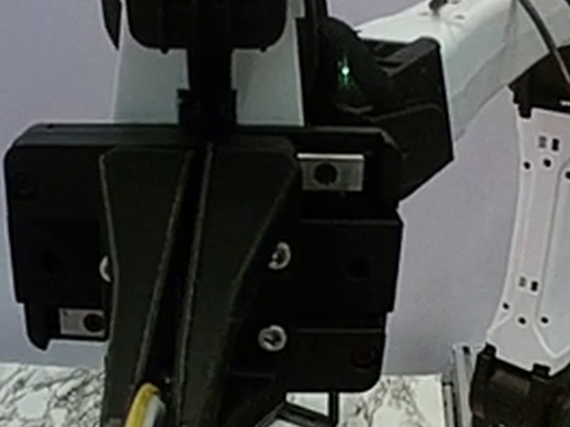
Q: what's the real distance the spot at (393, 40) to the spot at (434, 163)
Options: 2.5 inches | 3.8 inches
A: 2.5 inches
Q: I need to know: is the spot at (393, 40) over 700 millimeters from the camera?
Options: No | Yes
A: No
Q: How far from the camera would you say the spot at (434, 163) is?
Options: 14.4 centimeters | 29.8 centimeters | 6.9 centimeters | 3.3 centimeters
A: 29.8 centimeters
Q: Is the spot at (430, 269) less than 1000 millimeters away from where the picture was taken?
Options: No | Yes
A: Yes
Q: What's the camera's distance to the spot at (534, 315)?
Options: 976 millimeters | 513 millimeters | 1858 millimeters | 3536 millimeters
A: 513 millimeters
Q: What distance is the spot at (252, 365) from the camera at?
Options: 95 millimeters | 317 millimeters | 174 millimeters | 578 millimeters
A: 174 millimeters
